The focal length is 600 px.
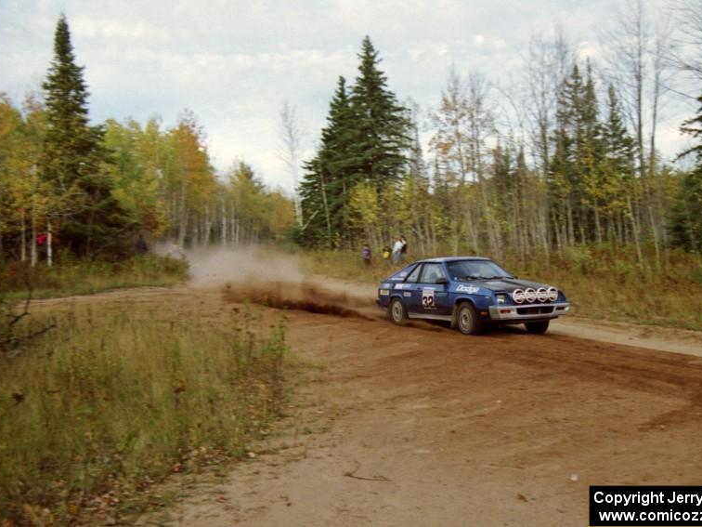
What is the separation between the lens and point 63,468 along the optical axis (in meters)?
5.68

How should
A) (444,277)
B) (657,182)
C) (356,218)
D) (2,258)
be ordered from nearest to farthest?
(444,277)
(2,258)
(657,182)
(356,218)

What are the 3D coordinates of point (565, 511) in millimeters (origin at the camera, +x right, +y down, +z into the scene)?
(1667, 1931, 4628)

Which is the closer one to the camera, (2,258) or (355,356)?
(355,356)

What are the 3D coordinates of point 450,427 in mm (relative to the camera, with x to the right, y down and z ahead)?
(1167, 1909, 6973)

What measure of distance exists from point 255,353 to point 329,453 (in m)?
4.25

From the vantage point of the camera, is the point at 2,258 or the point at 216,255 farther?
the point at 216,255

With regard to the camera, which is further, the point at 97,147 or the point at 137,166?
the point at 137,166

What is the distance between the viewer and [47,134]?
2999 centimetres

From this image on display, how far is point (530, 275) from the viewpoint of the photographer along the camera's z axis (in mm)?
24262

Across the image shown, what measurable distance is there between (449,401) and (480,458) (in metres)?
2.21

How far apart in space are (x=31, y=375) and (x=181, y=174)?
162ft

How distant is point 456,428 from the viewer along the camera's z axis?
6.92 meters

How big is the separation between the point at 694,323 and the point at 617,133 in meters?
29.0

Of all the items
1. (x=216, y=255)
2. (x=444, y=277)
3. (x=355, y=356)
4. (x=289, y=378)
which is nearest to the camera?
(x=289, y=378)

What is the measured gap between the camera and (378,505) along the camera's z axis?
491cm

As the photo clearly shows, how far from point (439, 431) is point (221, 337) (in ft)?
18.0

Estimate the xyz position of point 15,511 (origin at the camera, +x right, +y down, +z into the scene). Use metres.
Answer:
(-2.64, 1.95, 4.79)

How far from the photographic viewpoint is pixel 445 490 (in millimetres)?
5149

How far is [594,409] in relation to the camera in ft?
23.9

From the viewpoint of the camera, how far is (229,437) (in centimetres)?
672

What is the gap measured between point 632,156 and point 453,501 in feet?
107

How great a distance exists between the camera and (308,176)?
55.8 meters
